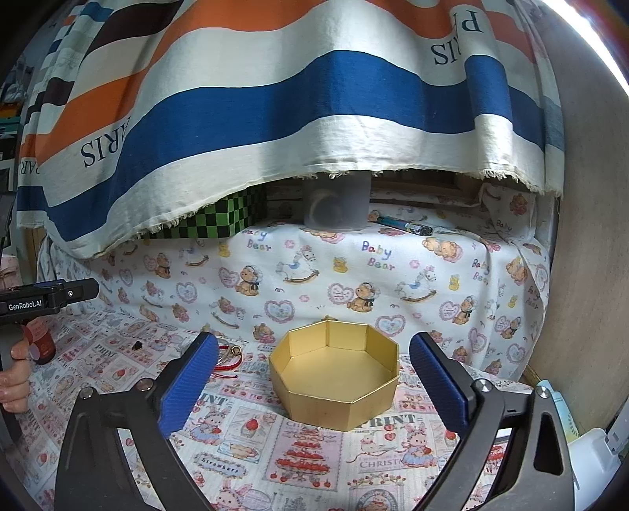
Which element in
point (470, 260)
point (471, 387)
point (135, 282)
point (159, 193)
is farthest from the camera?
point (135, 282)

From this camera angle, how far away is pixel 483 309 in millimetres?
231

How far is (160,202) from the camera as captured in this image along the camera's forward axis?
0.172 meters

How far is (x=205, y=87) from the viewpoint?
0.158 meters

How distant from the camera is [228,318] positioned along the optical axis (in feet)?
0.976

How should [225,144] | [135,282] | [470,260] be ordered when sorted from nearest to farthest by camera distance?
[225,144] < [470,260] < [135,282]

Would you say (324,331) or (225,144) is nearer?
(225,144)

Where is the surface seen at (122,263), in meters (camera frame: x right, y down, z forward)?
(-0.306, -0.002, 0.296)

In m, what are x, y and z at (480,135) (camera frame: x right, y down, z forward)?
(0.142, -0.111, 0.148)

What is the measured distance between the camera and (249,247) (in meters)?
0.262

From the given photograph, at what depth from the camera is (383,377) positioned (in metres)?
0.228

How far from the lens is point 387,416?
0.179 meters

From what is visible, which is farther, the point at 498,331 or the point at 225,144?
the point at 498,331

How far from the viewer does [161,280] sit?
29.3 cm

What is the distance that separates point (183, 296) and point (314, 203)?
8.44 inches

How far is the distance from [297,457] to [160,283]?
284 mm

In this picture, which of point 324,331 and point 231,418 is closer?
point 231,418

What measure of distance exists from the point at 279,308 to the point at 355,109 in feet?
0.734

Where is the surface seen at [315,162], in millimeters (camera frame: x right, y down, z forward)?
(0, -83, 184)

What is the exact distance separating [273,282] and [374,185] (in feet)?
0.696

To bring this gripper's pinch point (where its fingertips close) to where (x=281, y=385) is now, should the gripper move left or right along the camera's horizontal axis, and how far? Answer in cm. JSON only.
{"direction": "left", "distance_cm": 2.9}

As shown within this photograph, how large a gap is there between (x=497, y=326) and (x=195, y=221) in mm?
397

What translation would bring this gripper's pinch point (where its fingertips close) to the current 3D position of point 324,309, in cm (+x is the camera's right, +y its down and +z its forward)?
(1.0, 1.5, 14.5)

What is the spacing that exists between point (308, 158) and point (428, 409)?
25.2 centimetres

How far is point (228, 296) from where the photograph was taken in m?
0.284

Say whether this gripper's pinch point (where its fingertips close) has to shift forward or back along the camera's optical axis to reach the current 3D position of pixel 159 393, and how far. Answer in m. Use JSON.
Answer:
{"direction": "back", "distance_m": 0.072}

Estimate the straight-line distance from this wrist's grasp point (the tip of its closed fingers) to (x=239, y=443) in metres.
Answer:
0.128
